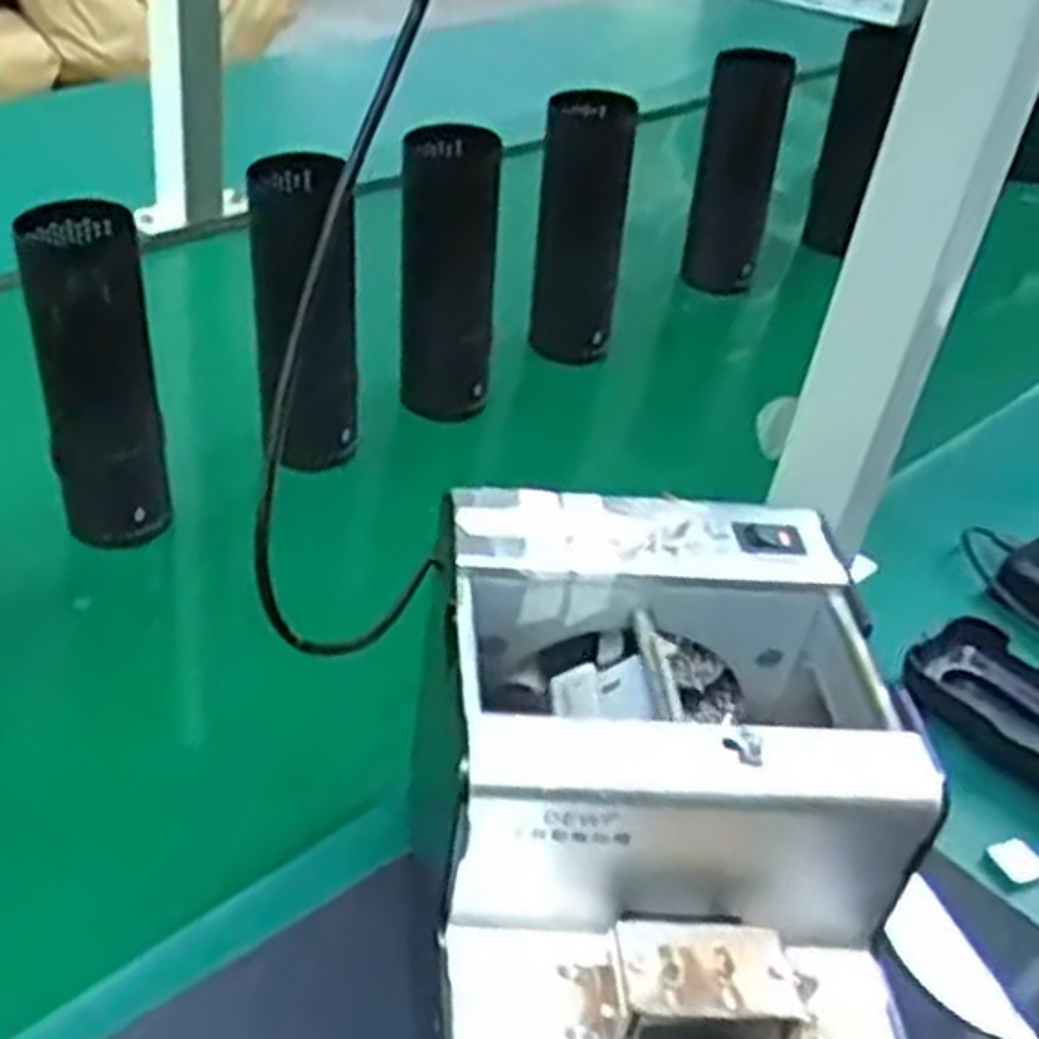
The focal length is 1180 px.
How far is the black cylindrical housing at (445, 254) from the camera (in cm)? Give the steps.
Opposite edges: (453, 124), (449, 422)
Real size ~ 17.4 cm
Apparent size = sqrt((453 - 449)**2 + (422 - 124)**2) = 298 px
Distance from the camera = focal length * real size / apparent size = 1180 * 17.4 / 298 = 68.9 cm
